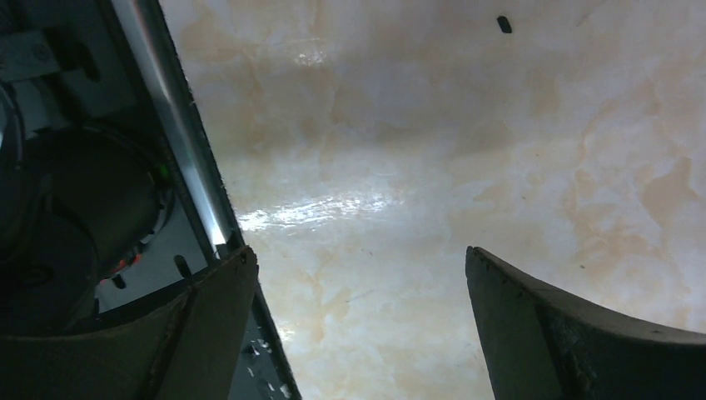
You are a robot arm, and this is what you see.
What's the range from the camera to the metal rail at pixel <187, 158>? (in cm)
Looks like 18.5 centimeters.
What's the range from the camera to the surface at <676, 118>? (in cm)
Looks like 18.1 centimeters.
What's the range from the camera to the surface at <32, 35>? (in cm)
Looks like 15.7 centimeters.
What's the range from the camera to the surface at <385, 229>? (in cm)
Looks like 20.7 centimeters.
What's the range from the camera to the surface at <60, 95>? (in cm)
Looks like 16.8 centimeters.
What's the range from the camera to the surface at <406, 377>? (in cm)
Looks like 26.2 centimeters.
